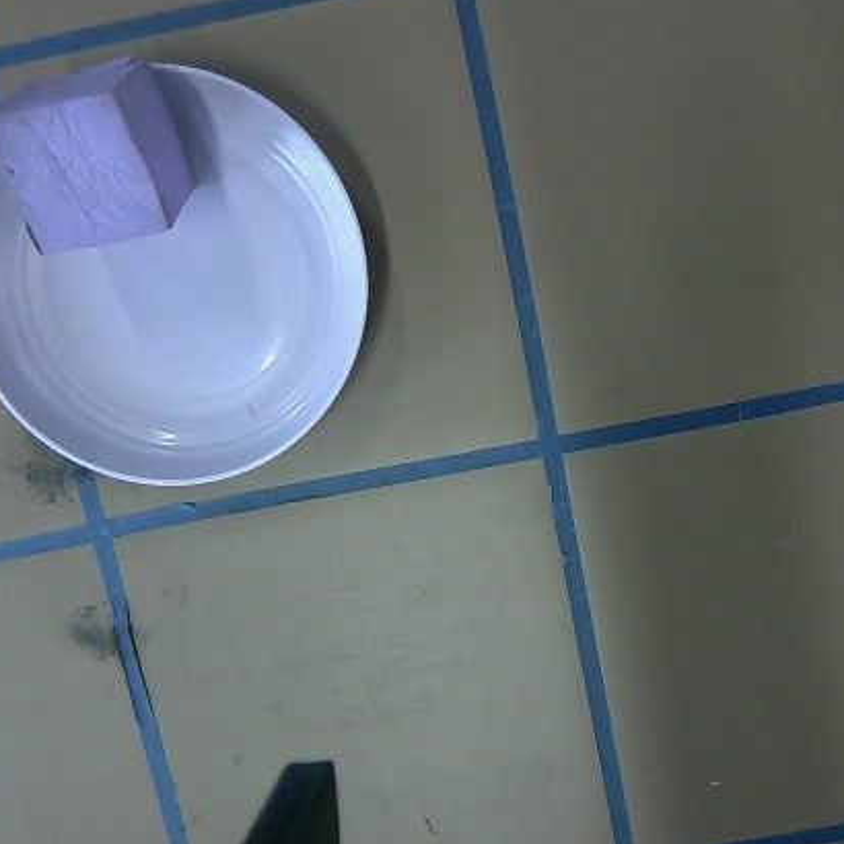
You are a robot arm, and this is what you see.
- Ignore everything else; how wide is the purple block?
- About 7.4 cm.
